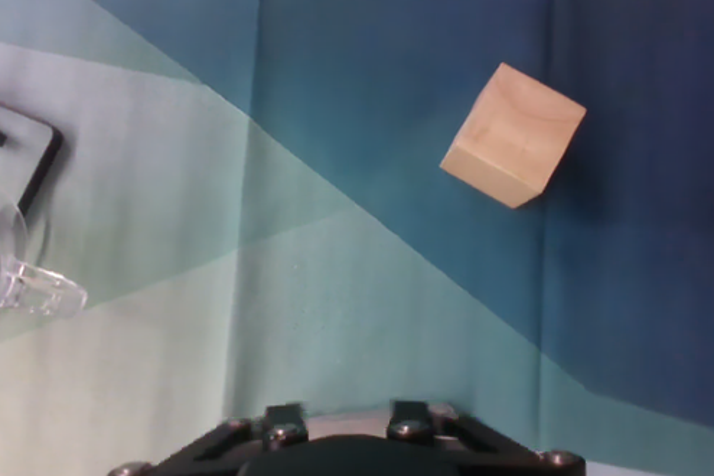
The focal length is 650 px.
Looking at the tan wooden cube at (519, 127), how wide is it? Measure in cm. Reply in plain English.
Best guess: 5.9 cm.

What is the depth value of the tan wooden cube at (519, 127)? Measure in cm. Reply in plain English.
Looks like 39.0 cm.

